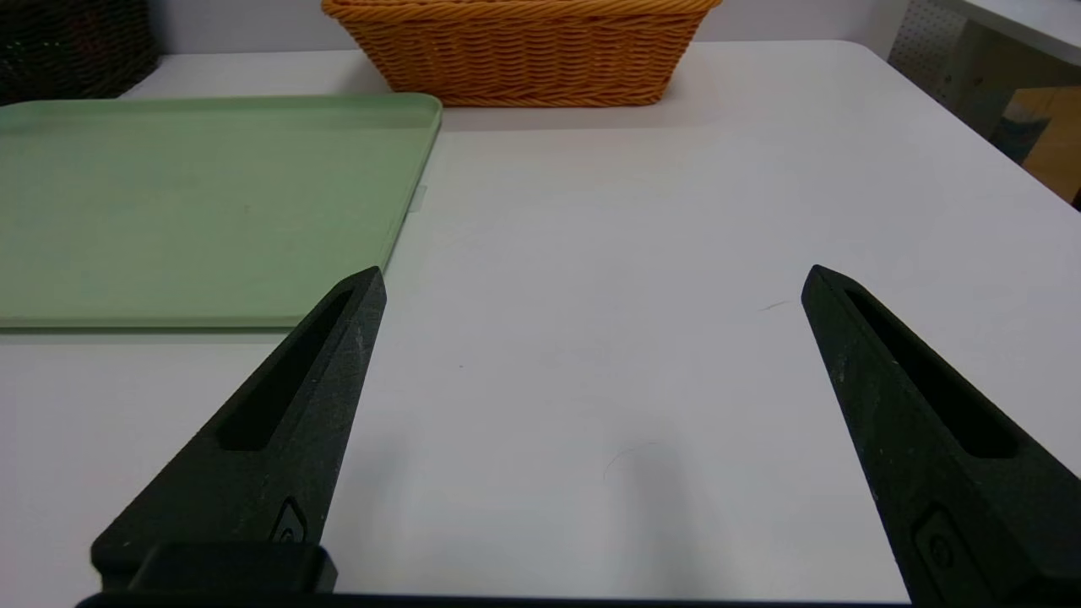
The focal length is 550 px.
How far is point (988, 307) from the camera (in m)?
0.263
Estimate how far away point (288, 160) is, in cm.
39.0
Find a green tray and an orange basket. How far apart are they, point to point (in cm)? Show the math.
Green tray: pixel (197, 209), depth ≈ 34.6 cm
Orange basket: pixel (470, 51), depth ≈ 41.0 cm
Difference across the image ≈ 21.0 cm
Depth difference = 41.0 − 34.6 = 6.4 cm
Total distance = √(difference across the image² + depth difference²) = √(21.0² + 6.4²) = 22.0 cm
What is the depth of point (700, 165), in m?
0.372
